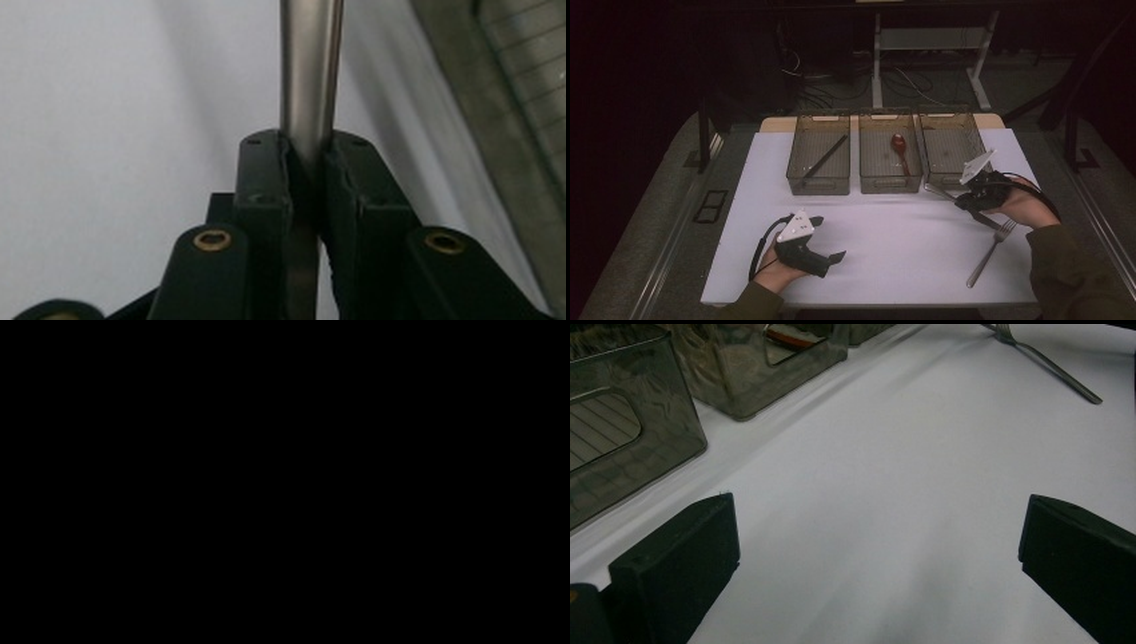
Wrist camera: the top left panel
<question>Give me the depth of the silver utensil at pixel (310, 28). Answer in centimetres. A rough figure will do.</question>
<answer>Maybe 8cm.</answer>
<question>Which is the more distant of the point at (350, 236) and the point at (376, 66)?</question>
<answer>The point at (376, 66) sits farther back.</answer>
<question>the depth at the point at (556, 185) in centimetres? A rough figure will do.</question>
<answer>The depth is 13cm.</answer>
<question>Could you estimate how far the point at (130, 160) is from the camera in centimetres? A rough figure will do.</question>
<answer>Approximately 14cm.</answer>
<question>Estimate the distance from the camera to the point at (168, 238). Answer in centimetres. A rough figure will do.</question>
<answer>14cm or so.</answer>
